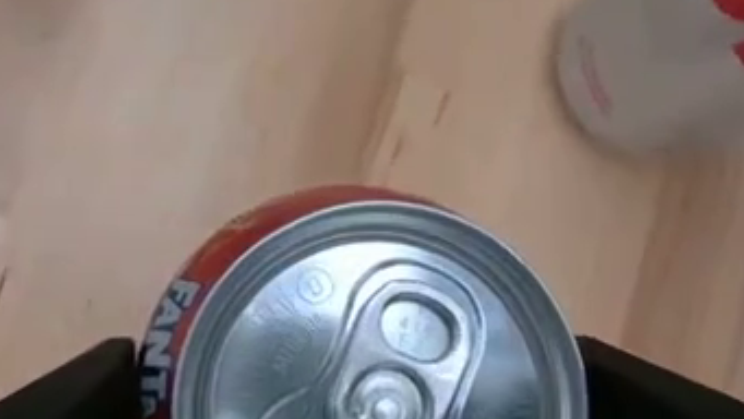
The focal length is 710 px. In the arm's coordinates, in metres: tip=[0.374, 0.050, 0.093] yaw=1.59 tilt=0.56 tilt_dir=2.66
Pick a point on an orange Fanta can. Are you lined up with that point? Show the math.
Orange Fanta can: at (358, 400)
Spot straight below the gripper: (358, 361)
Error right in the picture: about -0.008 m
Error up in the picture: about -0.004 m
Picture right, in the arm's axes = (cos(yaw), sin(yaw)) = (cos(1.59), sin(1.59)) = (-0.019, 1.000)
Picture up, in the arm's axes = (-sin(yaw), cos(yaw)) = (-1.000, -0.019)
Move = error right * picture right + error up * picture up = -0.008 * (-0.019, 1.000) + (-0.004) * (-1.000, -0.019) = (0.004, -0.008) m
Target = tip + move = (0.374, 0.050) + (0.004, -0.008) = (0.378, 0.042) m
Length of the move = sqrt(0.004^2 + (-0.008)^2) = 0.009 m
Lined up (within 0.02 m)? 0.009 < 0.02, so yes
